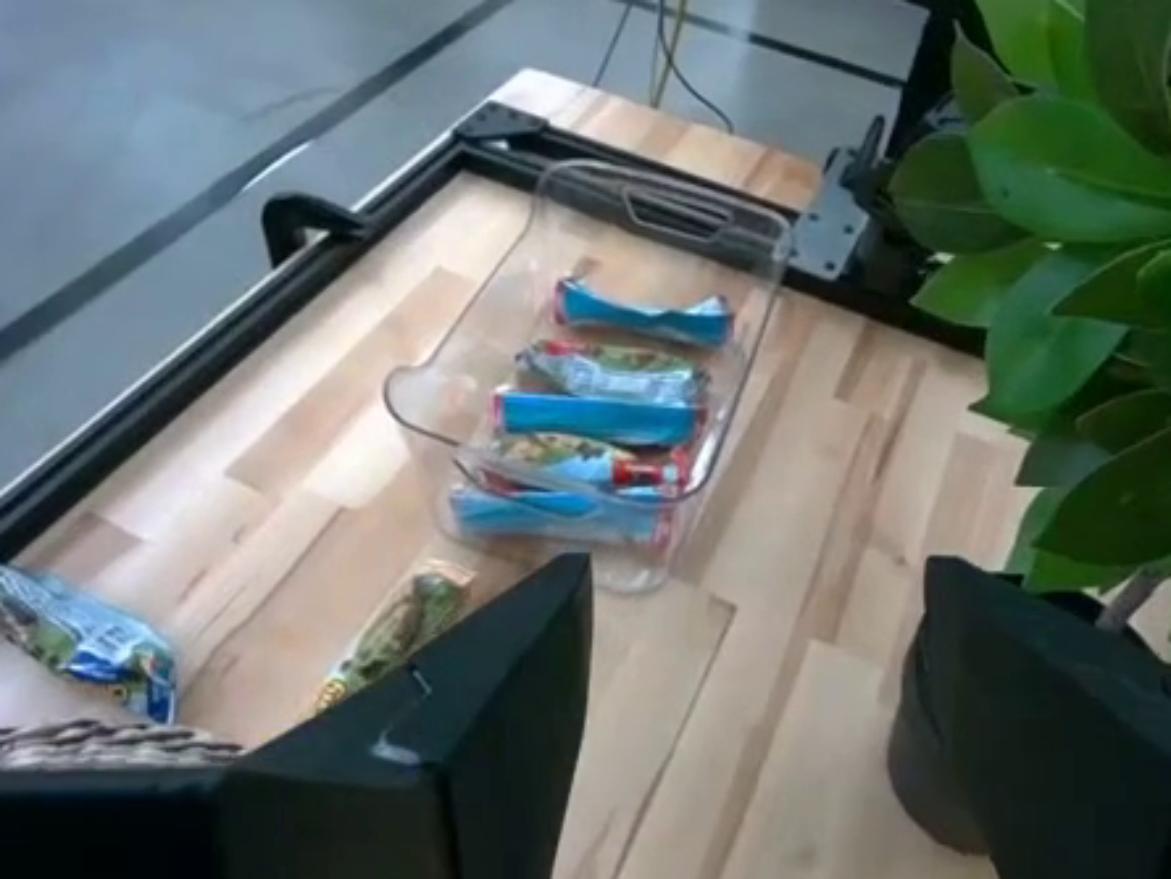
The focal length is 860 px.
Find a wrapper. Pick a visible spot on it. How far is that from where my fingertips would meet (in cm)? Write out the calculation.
Where the fingertips would meet: pixel (760, 591), depth ≈ 11.0 cm
Wrapper: pixel (98, 646), depth ≈ 40.6 cm
Forward = object depth - fingertip depth = 40.6 - 11.0 = 29.6 cm
Right of the fingertips ≈ -29.0 cm
Down from the fingertips ≈ 7.9 cm
Straight-line distance = sqrt(forward^2 + right^2 + down^2) = sqrt(29.6^2 + (-29.0)^2 + 7.9^2) = 42.2 cm
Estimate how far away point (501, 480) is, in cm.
49.3
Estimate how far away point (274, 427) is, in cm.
52.4
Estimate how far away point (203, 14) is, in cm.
252.2
